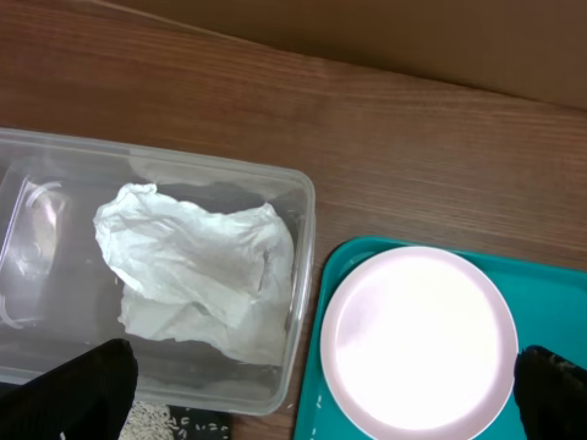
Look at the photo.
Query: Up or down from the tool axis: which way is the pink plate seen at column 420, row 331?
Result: down
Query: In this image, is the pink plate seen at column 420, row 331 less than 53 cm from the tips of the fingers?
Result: yes
